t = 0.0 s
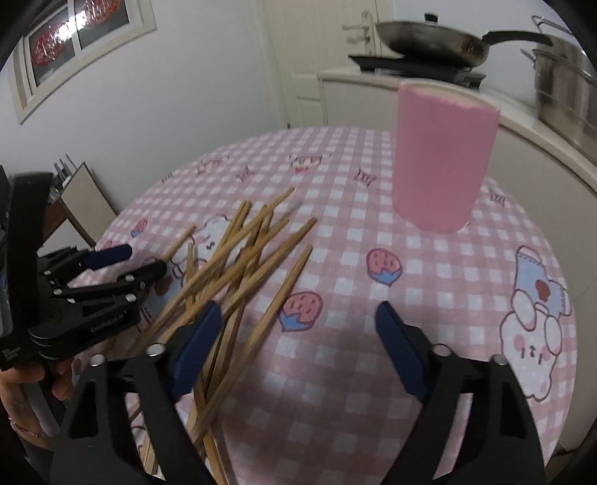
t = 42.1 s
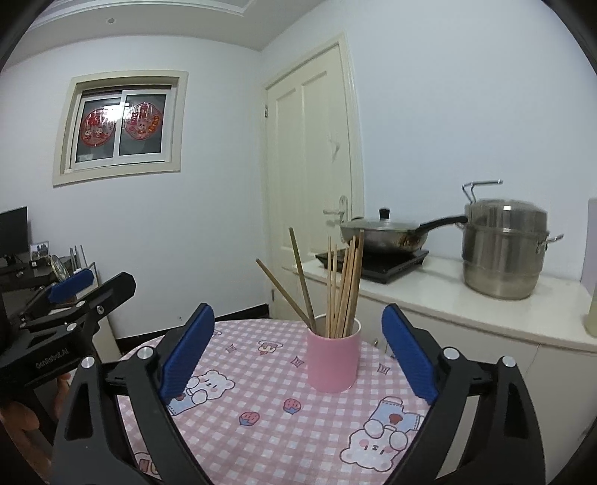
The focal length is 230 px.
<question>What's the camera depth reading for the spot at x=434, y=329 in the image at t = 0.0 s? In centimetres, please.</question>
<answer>about 11.7 cm</answer>
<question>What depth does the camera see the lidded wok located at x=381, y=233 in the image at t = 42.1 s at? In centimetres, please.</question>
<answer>about 64.0 cm</answer>
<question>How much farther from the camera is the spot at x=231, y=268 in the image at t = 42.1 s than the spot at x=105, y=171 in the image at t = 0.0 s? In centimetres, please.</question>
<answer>75.9 cm</answer>
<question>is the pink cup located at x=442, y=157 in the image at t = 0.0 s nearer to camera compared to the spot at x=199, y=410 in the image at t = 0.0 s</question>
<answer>no</answer>
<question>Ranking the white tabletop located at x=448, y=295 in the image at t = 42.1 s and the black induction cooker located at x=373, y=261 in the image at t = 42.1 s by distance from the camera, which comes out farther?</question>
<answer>the black induction cooker</answer>
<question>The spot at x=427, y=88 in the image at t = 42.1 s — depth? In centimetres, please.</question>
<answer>about 71.3 cm</answer>
